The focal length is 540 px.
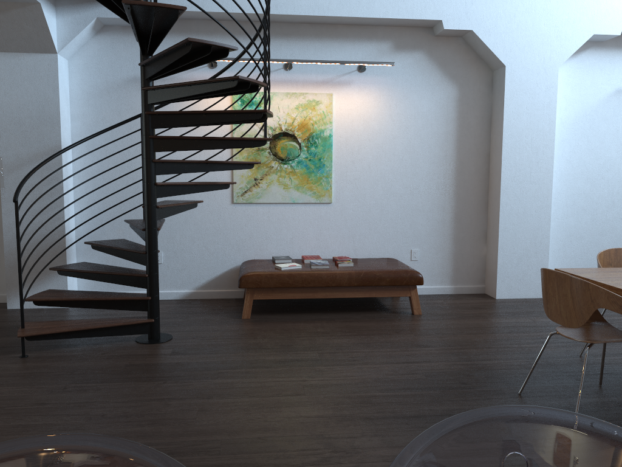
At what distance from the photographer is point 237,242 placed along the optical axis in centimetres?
597

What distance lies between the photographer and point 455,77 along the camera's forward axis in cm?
603

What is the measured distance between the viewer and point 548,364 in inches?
155

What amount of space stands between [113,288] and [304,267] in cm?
217

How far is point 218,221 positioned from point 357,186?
1.59 m

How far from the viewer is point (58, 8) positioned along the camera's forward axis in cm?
525

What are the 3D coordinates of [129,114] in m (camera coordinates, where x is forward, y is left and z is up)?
(5.70, 1.92, 1.26)

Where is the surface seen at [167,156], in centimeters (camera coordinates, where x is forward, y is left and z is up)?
(579, 154, 83)

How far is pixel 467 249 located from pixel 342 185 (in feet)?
5.38

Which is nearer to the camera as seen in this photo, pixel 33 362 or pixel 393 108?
pixel 33 362

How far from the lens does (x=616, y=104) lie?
626cm

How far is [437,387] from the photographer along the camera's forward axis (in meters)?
3.50

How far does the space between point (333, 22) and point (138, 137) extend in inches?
95.1

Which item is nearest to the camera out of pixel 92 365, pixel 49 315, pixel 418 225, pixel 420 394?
pixel 420 394

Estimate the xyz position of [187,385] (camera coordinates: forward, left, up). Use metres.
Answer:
(3.51, 0.80, -0.99)

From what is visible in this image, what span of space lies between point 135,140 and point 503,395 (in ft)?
14.3

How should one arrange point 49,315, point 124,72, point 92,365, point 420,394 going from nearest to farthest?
point 420,394 → point 92,365 → point 49,315 → point 124,72

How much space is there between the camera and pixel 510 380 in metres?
3.62

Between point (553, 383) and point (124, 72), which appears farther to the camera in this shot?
point (124, 72)

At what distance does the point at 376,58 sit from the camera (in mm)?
5915

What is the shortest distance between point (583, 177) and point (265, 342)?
4.32 meters

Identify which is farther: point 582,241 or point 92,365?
point 582,241

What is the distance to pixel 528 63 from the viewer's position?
5797 mm
